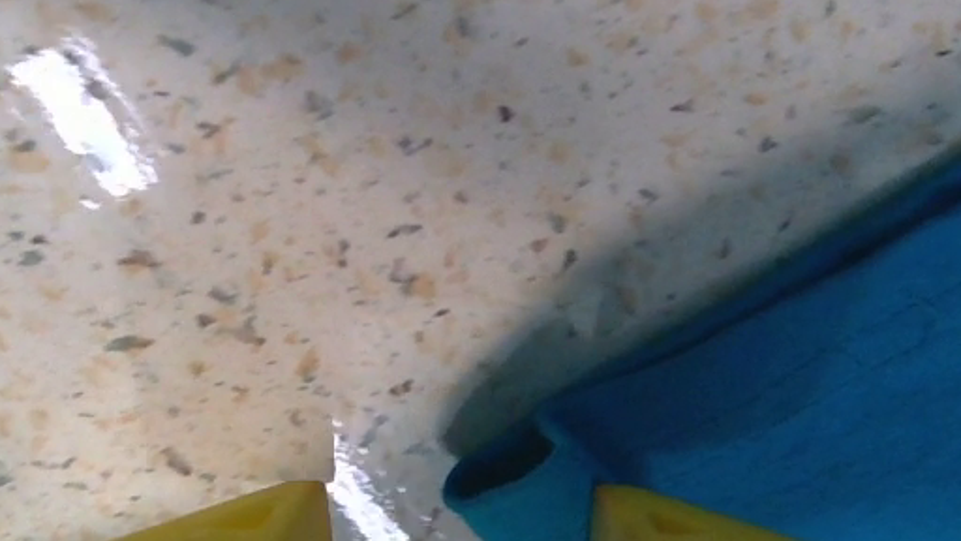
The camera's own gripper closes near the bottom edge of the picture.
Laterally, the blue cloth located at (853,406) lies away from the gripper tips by 55 mm to the right.
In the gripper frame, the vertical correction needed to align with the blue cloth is 8 mm up.
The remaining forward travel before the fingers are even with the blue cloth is 14 mm.
